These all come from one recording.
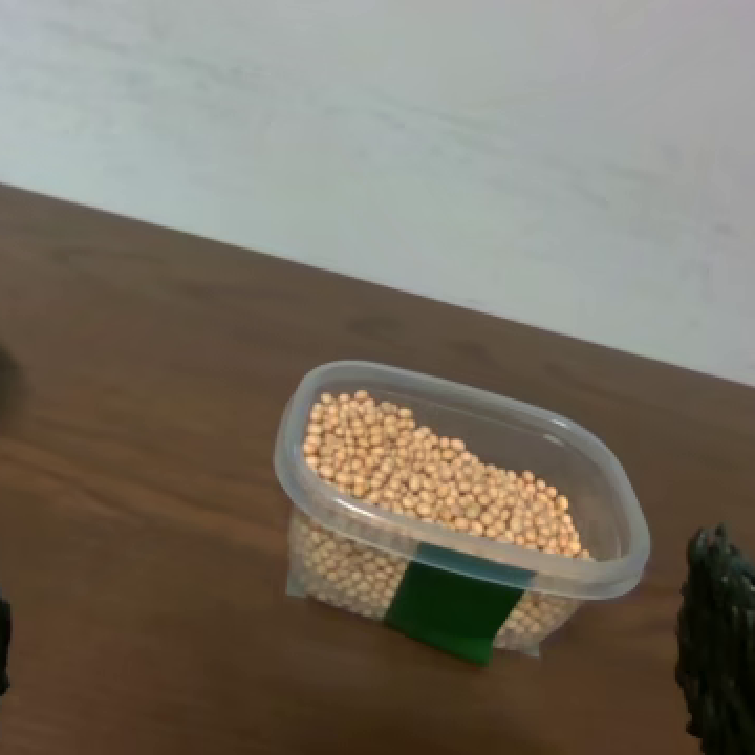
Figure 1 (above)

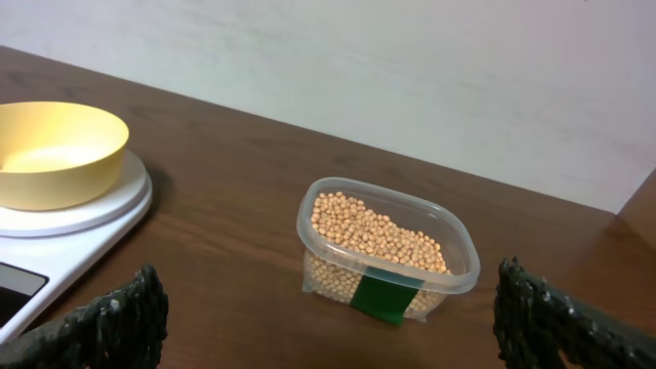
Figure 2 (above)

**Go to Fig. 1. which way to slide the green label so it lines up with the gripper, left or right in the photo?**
left

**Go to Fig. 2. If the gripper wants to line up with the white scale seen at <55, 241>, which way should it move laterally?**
left

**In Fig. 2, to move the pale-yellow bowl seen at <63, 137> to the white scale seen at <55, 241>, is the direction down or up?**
down

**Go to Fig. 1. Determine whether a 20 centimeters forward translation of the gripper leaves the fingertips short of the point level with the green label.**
No.

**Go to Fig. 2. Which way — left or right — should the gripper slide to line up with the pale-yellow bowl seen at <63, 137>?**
left

